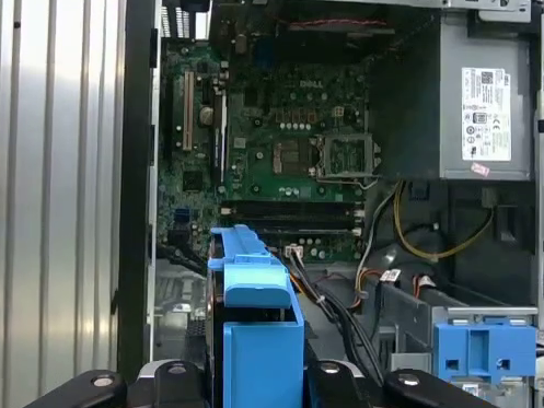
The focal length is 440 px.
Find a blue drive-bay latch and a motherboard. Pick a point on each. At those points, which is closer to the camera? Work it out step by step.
Blue drive-bay latch: at (262, 351), depth ≈ 11.0 cm
Motherboard: at (267, 147), depth ≈ 49.2 cm
Compare the depths: 11.0 < 49.2
Closer: blue drive-bay latch
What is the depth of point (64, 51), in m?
0.502
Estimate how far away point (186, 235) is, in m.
0.476
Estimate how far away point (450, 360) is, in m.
0.346
